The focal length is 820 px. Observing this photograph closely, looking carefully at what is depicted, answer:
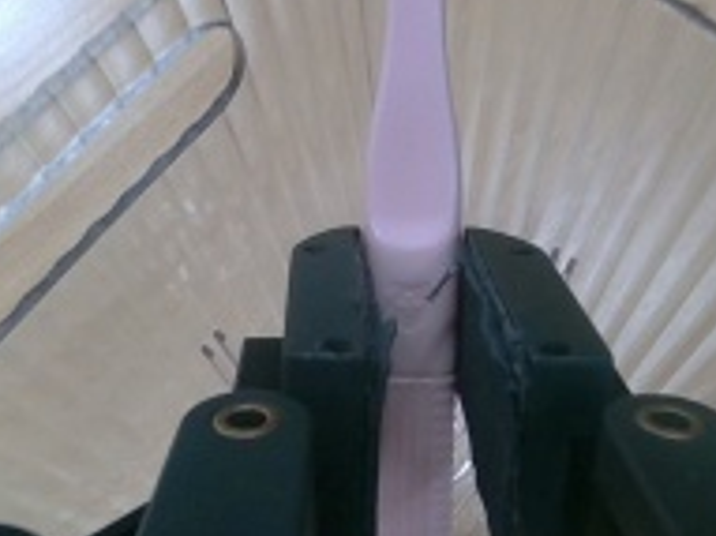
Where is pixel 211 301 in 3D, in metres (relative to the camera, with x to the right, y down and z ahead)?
(-0.037, 0.009, 0.204)

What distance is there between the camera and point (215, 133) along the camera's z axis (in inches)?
8.91

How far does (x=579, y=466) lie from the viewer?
0.08 metres

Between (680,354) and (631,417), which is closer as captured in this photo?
(631,417)

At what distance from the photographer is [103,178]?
0.734 ft

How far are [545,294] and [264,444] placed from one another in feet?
0.12

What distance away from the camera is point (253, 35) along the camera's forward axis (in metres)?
0.24

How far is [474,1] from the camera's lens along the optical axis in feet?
0.78

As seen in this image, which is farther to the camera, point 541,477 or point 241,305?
point 241,305

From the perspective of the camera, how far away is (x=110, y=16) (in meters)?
0.25

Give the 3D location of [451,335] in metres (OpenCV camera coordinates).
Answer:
(0.012, 0.008, 0.101)

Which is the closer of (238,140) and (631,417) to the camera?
(631,417)

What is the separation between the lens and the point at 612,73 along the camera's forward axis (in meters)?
0.22

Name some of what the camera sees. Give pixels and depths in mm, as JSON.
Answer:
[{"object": "pink toothbrush", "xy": [410, 88], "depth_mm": 98}]

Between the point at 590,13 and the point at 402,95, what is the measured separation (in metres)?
0.16

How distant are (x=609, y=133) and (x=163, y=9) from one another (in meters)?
0.14

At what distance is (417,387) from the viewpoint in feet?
0.33
